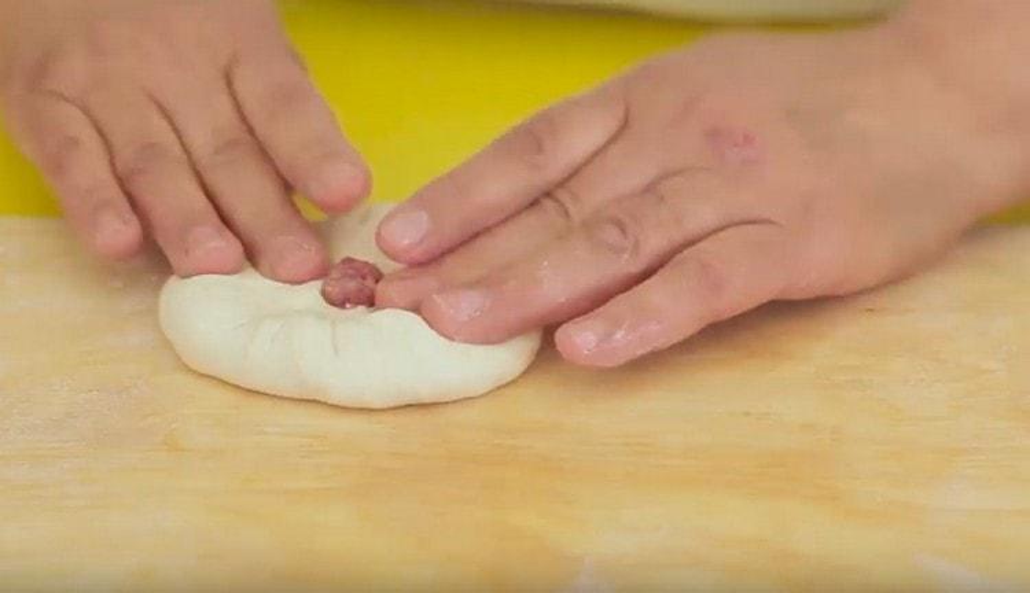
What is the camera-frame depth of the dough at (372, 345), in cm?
57.9
